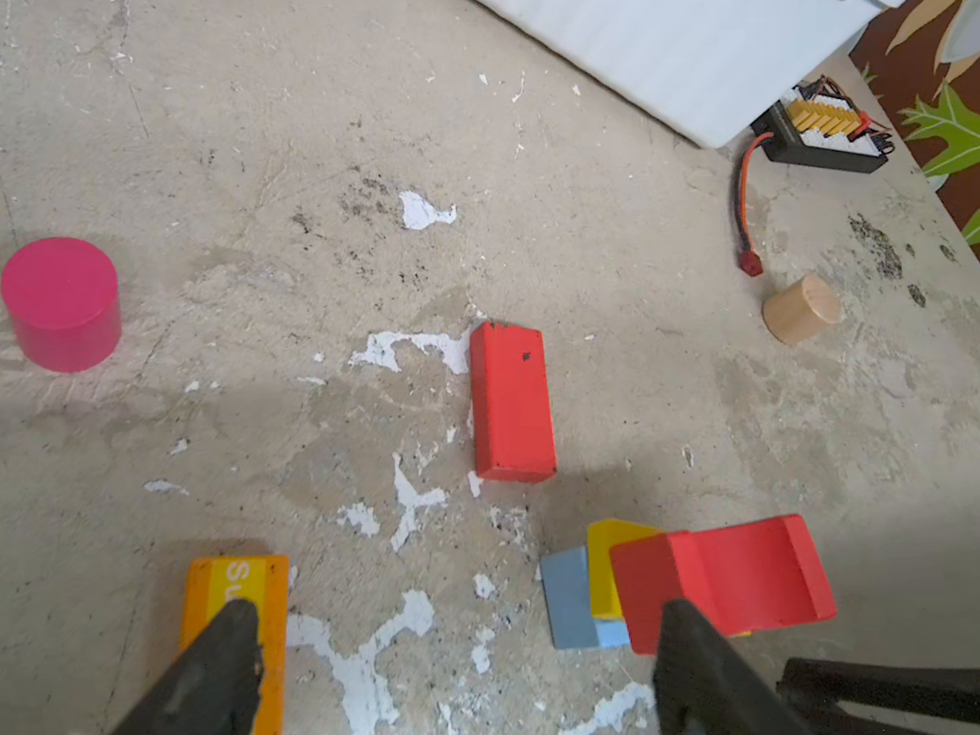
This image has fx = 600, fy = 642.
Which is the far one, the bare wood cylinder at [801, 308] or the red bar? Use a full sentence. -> Between the bare wood cylinder at [801, 308] and the red bar, the one lying at greater depth is the bare wood cylinder.
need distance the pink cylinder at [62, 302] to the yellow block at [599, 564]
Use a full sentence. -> The real-world distance between the pink cylinder at [62, 302] and the yellow block is approximately 185 millimeters.
